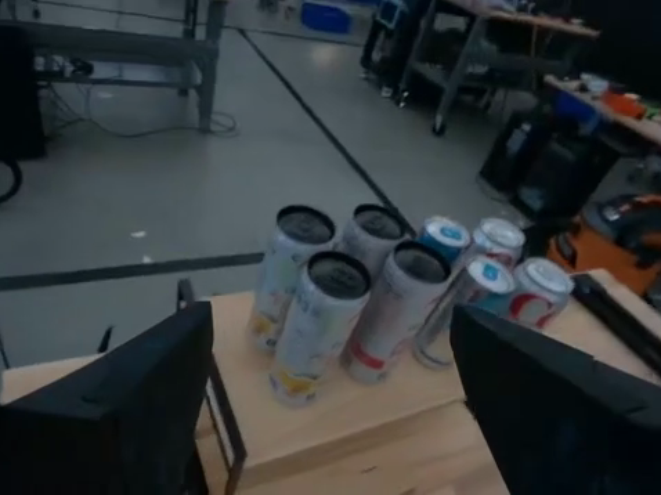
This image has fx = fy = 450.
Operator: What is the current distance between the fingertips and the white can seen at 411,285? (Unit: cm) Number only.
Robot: 28.2
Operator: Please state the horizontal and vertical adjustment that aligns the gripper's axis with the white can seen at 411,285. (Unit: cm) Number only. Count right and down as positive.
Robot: [8.2, 10.2]
